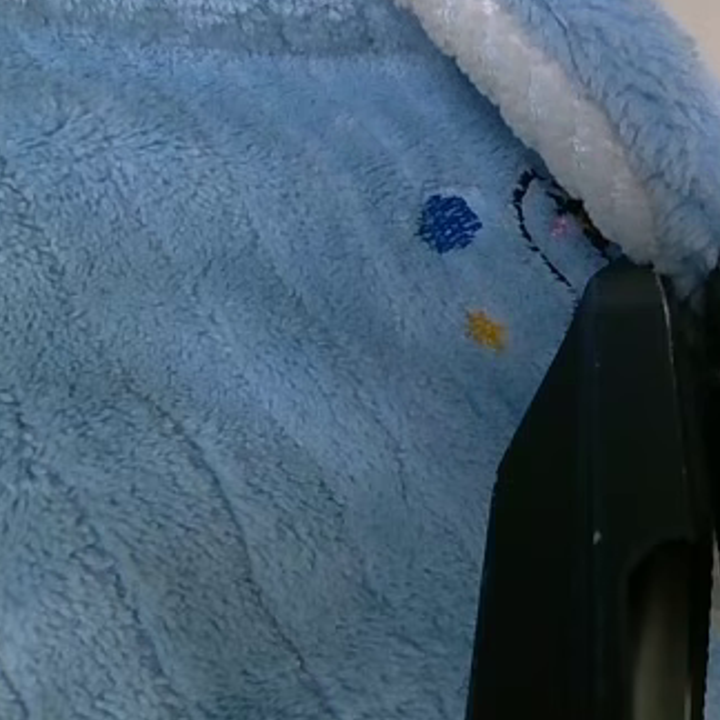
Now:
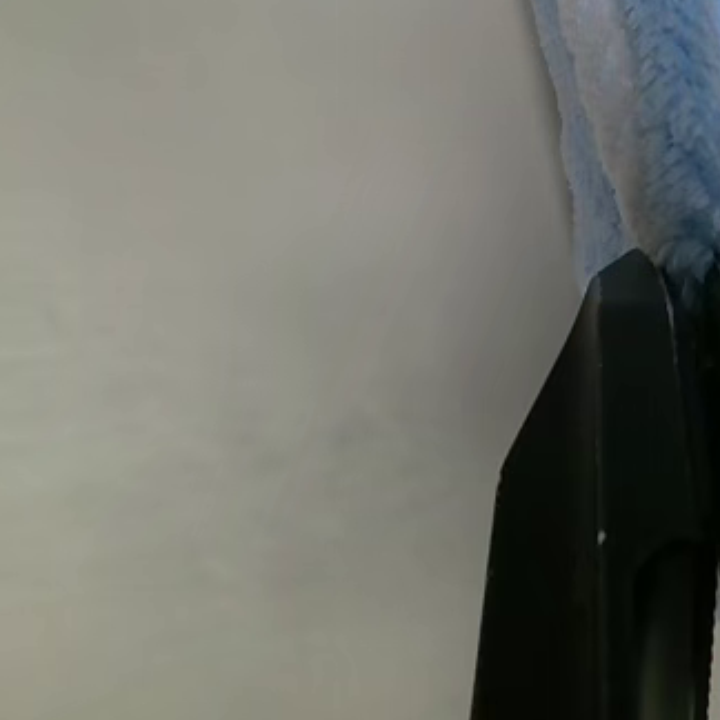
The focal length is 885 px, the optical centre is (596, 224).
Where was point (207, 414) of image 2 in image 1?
out of view
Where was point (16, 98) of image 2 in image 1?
out of view
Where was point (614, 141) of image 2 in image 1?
moved
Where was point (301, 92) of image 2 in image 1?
hidden
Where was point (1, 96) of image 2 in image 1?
out of view
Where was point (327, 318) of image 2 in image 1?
out of view
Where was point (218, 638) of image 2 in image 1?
out of view
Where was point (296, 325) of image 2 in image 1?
out of view
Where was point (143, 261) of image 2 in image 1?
out of view
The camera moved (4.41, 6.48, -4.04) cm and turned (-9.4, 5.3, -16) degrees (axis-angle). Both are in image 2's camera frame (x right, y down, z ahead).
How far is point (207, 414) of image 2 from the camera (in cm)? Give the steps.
In image 1: out of view, so can't triangulate
Depth ≈ 14.8 cm
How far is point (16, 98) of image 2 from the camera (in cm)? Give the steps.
In image 1: out of view, so can't triangulate
Depth ≈ 14.2 cm
